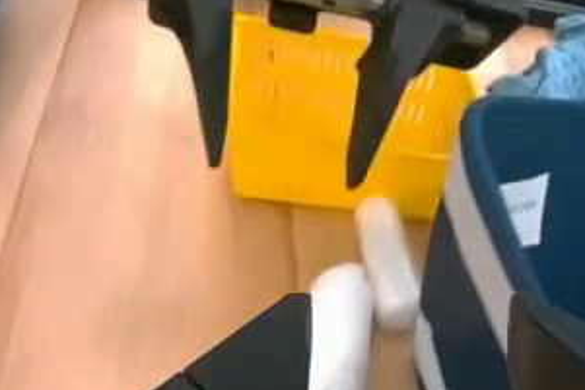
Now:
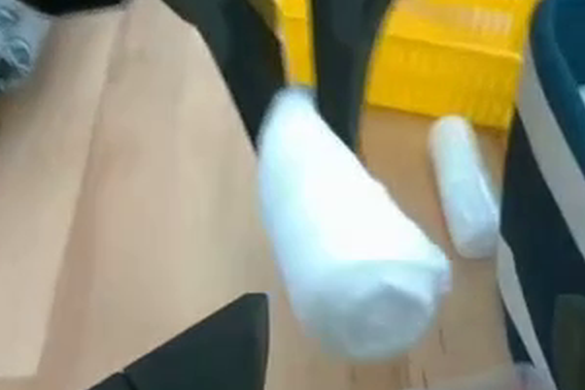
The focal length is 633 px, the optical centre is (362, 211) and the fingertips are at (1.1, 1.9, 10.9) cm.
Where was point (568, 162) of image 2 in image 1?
[486, 246]
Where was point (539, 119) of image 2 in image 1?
[463, 208]
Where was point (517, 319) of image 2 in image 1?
[430, 385]
